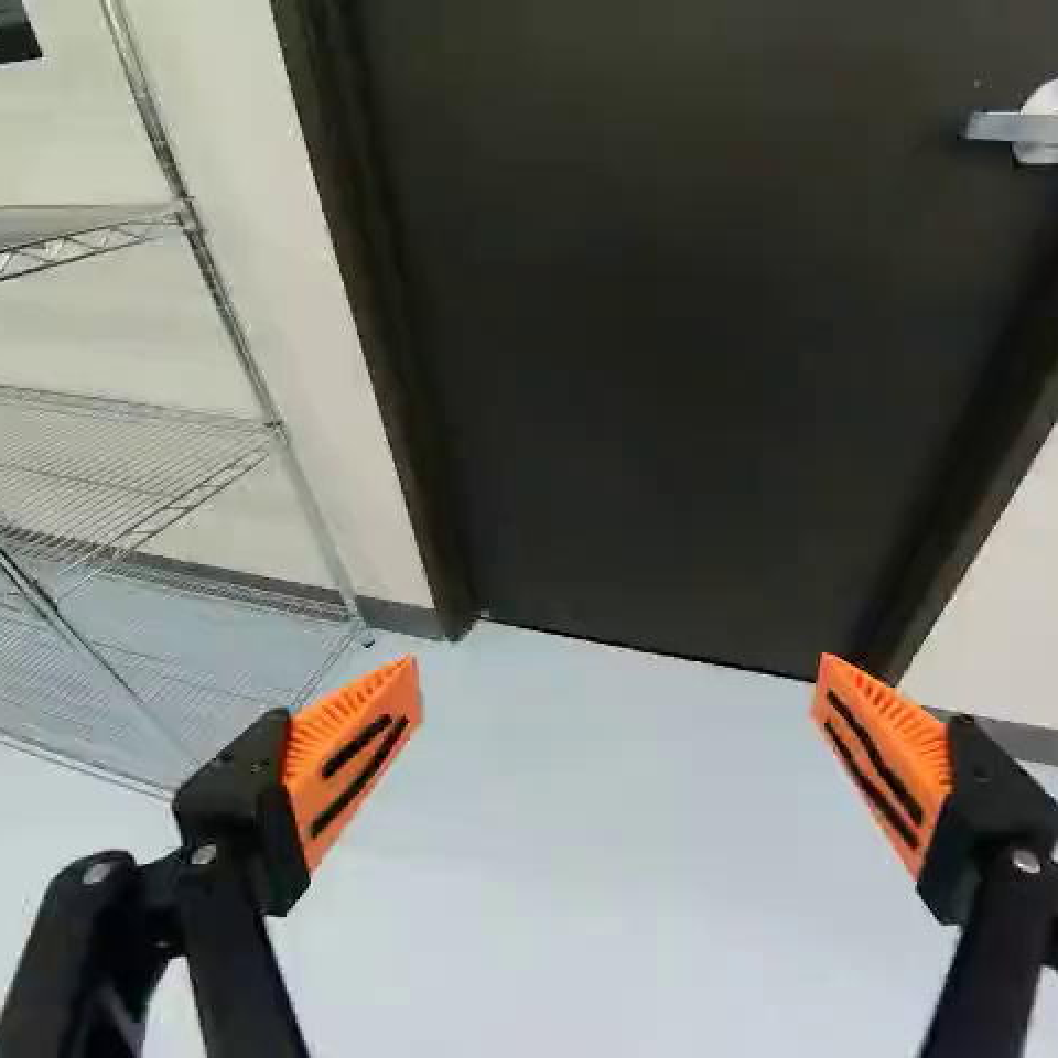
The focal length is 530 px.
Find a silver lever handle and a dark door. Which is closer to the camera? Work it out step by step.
Silver lever handle: at (1037, 122), depth ≈ 53.4 cm
Dark door: at (655, 333), depth ≈ 81.6 cm
Compare the depths: 53.4 < 81.6
Answer: silver lever handle
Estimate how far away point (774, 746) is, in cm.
106.6
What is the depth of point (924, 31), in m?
0.54
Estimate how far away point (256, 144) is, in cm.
74.8
